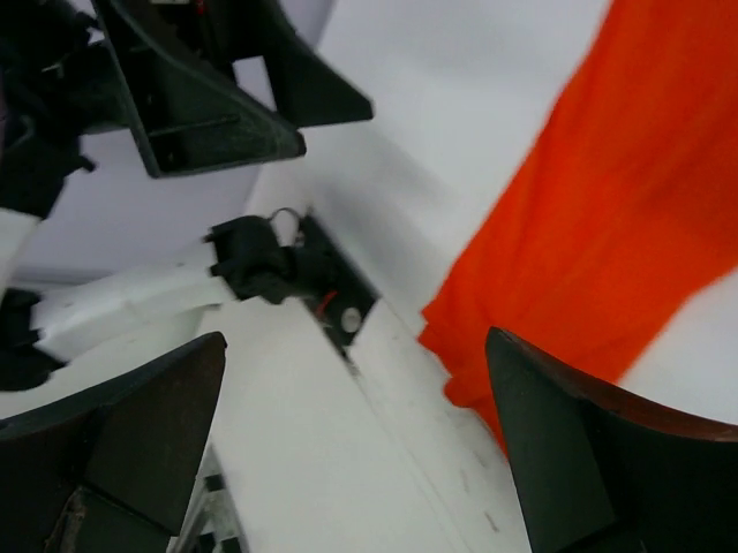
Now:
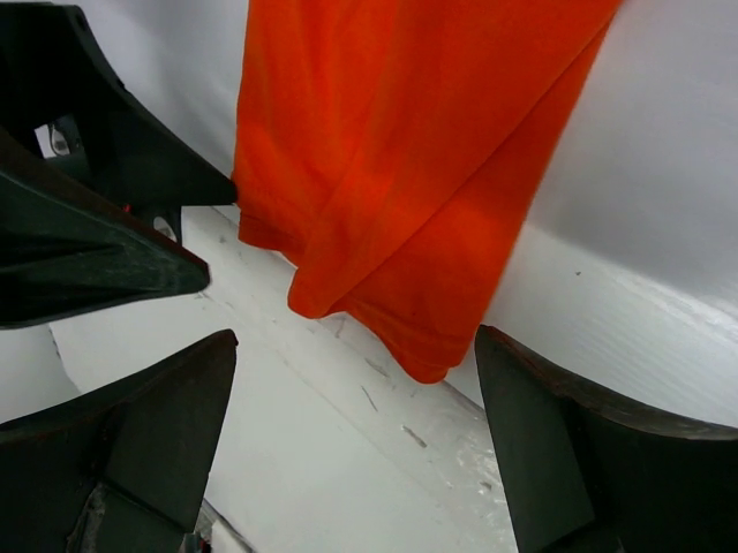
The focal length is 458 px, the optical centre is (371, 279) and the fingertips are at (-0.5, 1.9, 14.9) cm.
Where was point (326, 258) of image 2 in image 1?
[482, 371]
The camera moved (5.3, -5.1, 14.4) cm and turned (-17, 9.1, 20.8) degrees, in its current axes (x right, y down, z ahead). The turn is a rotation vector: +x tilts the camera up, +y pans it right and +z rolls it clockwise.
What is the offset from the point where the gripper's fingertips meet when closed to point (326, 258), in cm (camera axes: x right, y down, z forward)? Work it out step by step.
Same point in image 1: (482, 371)
Lens distortion: small
Corrected for the turn = (482, 371) rotated by (17, -9.1, -20.8) degrees = (408, 205)
Disparity in x = 408 - 326 = 82 px
Pixels from centre = 408 - 371 = 37 px
Depth = (focal length × move right - pixels from centre × move ahead) / disparity = (458 × 5.3 - 37 × 14.4) / 82 = (2427.4 - 532.8) / 82 = 1894.6 / 82 = 23.1 cm
Right of the camera = (x - centre x) × depth / focal length = (326 - 371) × 23.1 / 458 = -2.3 cm
Down from the camera = (y - centre y) × depth / focal length = (258 - 279) × 23.1 / 458 = -1.1 cm
From the fingertips = (right, down, depth) - fingertips = (-2.3, -1.1, 23.1) - (-0.5, 1.9, 14.9) = (-1.8, -3.0, 8.2) cm
Between the fingers? no
